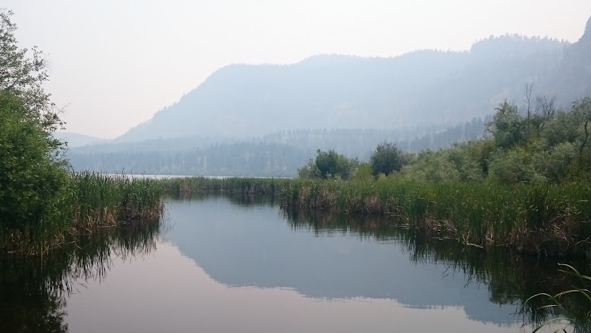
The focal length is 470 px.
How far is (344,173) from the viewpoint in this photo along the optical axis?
49727 millimetres

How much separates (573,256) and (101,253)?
14461 millimetres

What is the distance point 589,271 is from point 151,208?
66.3 feet

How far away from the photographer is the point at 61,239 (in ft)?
50.3

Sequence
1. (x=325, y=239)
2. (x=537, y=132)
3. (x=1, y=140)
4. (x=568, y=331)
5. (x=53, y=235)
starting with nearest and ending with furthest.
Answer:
(x=568, y=331)
(x=1, y=140)
(x=53, y=235)
(x=325, y=239)
(x=537, y=132)

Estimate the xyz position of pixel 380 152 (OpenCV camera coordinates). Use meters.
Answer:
(8.28, -1.34, 47.18)

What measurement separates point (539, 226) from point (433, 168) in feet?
64.8

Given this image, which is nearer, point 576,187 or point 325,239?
point 576,187

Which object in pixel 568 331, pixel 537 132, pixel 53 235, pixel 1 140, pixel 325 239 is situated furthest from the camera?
pixel 537 132

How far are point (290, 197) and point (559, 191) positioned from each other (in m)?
24.8

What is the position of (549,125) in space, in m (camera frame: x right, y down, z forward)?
(14.07, -2.20, 27.62)

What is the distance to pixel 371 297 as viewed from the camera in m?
10.9

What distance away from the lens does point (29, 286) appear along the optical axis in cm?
1017

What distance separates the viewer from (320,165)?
166 feet

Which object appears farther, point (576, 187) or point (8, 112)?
point (576, 187)

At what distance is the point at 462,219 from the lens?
714 inches

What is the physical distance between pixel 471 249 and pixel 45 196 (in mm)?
13591

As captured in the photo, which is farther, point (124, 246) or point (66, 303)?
point (124, 246)

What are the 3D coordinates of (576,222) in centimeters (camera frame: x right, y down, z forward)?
(797, 162, 1409)

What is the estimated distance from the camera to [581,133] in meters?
24.0

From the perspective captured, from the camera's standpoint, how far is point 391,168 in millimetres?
46668

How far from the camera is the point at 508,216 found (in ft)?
52.1

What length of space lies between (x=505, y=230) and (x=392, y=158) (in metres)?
31.1
